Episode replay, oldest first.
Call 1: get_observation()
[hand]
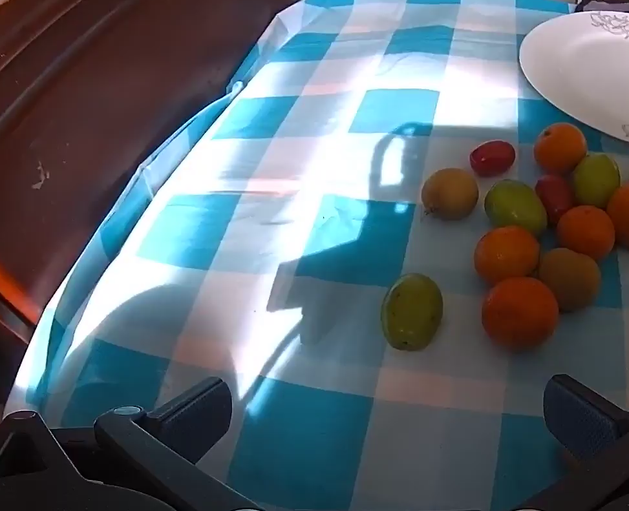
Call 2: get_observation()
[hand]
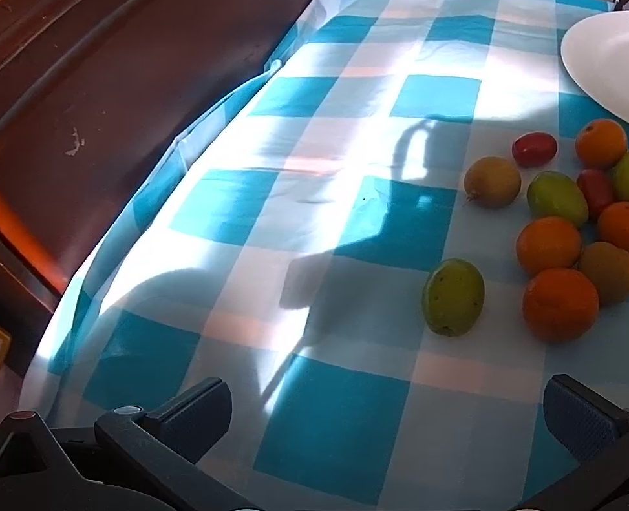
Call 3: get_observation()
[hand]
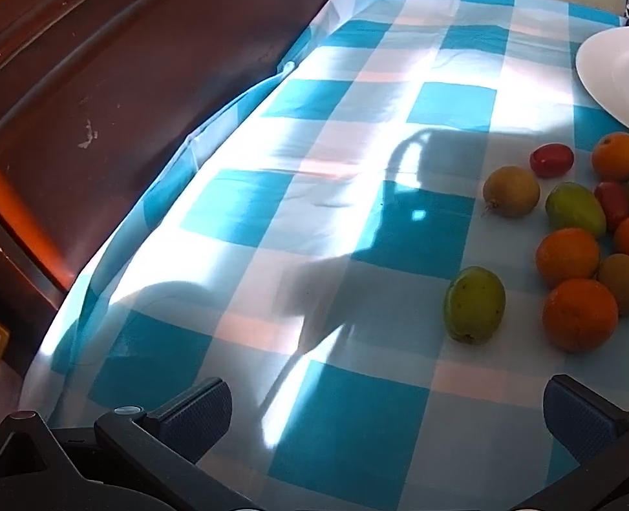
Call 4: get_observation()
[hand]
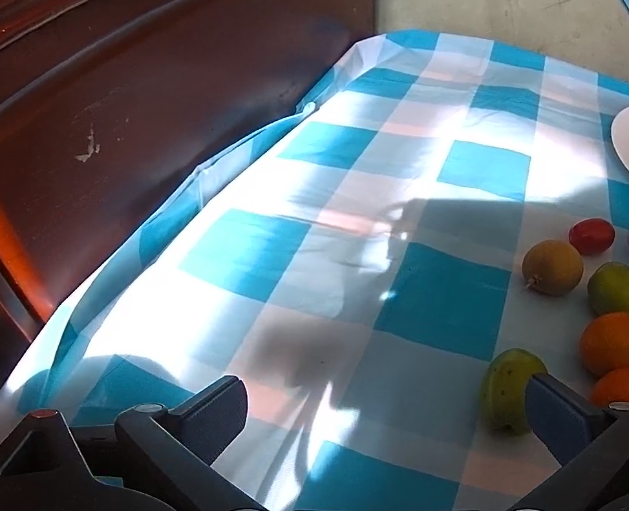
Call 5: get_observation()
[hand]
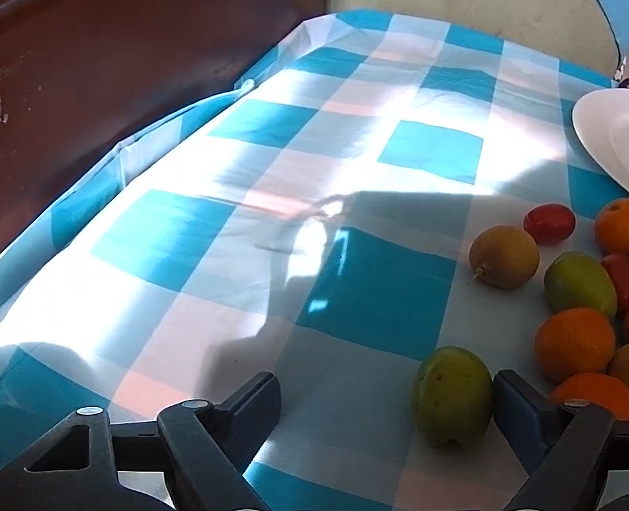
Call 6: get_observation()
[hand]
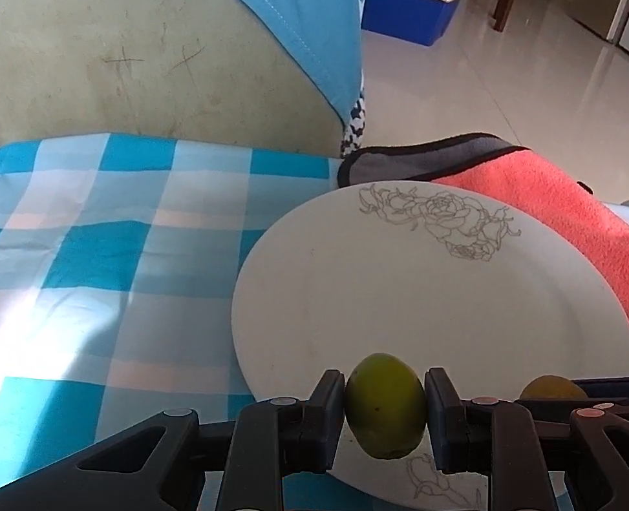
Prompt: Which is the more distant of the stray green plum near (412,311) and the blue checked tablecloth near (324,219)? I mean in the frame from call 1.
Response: The farther one is the blue checked tablecloth.

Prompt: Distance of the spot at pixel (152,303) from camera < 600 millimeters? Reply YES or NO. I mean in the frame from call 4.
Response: YES

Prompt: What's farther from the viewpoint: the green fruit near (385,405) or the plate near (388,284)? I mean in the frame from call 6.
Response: The plate is farther.

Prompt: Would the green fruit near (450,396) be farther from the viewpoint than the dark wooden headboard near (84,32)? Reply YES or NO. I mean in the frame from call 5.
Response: NO

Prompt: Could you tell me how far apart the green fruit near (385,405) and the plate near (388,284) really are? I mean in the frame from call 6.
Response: Best guess: 122 millimeters.

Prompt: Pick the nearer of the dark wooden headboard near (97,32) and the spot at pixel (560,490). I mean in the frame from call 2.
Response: The spot at pixel (560,490) sits closer.

